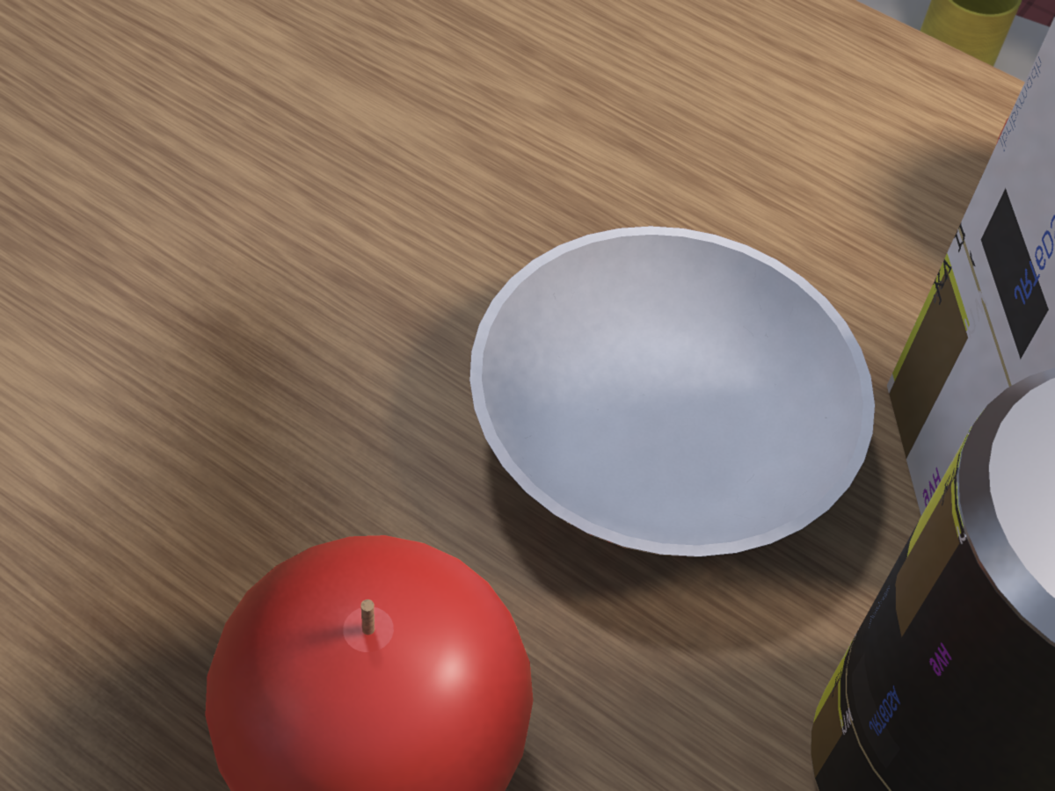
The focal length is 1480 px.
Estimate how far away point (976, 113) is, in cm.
48.5
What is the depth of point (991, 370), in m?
0.344
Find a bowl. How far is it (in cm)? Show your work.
Location: (672, 391)
Endpoints: (478, 327), (864, 456)
Size in pixels = sqrt((864 - 478)^2 + (456 - 327)^2) = 407 px
True size: about 10.4 cm
Depth = focal length * true size / size in pixels = 1480 * 10.4 / 407 = 37.8 cm
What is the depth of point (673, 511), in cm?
38.3
